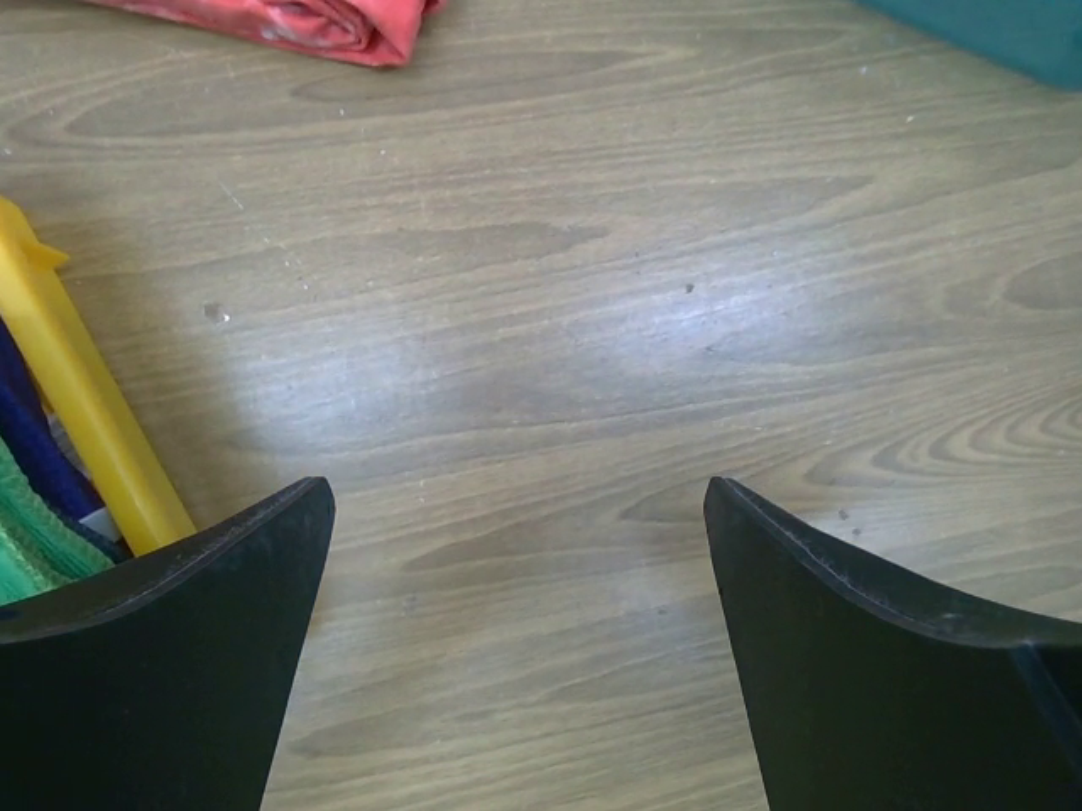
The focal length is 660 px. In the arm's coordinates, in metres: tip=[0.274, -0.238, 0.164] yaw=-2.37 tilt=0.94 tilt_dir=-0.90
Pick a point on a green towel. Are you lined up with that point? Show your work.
Green towel: at (46, 556)
Going straight down, the gripper lands at: (489, 474)
Gap right in the picture ≈ -0.133 m
Gap up in the picture ≈ -0.020 m
Picture right, in the arm's axes = (cos(yaw), sin(yaw)) = (cos(-2.37), sin(-2.37)) = (-0.717, -0.697)
Picture up, in the arm's axes = (-sin(yaw), cos(yaw)) = (0.697, -0.717)
Move = gap right · picture right + gap up · picture up = -0.133 · (-0.717, -0.697) + (-0.020) · (0.697, -0.717) = (0.081, 0.107) m
Goal = tip + move = (0.274, -0.238) + (0.081, 0.107) = (0.355, -0.131) m
Distance to move = √(0.081² + 0.107²) = 0.134 m
Lined up (within 0.02 m)? 0.134 ≥ 0.02, so no
